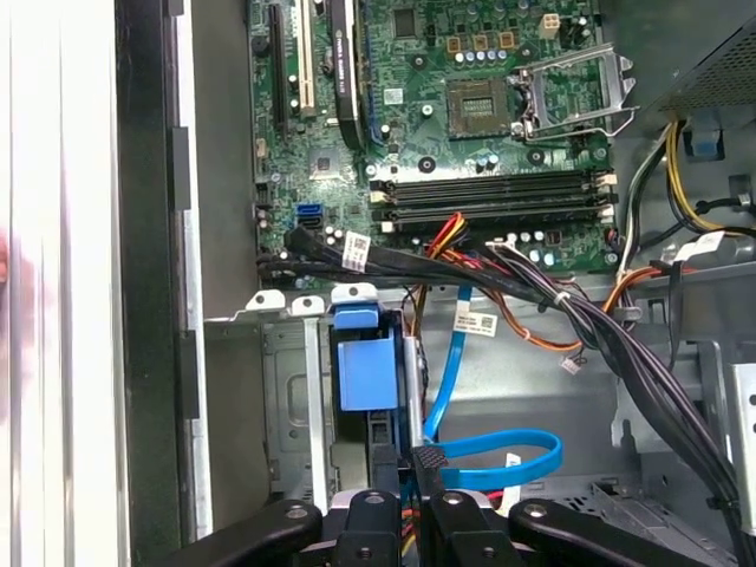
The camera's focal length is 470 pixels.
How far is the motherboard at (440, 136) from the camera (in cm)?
32.4
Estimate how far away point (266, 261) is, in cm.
29.7
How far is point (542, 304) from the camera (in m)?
0.261
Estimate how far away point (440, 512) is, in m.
0.112
